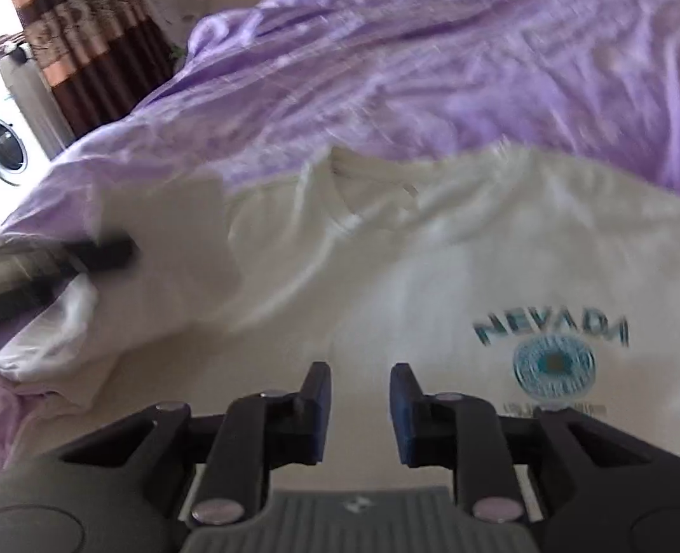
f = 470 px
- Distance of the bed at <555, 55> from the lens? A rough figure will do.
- roughly 19 inches
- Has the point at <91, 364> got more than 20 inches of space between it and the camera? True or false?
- false
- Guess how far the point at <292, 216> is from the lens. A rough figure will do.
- roughly 16 inches
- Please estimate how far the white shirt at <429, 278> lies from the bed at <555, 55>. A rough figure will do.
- roughly 15 inches
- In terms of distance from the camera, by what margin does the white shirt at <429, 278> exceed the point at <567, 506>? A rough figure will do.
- roughly 11 inches
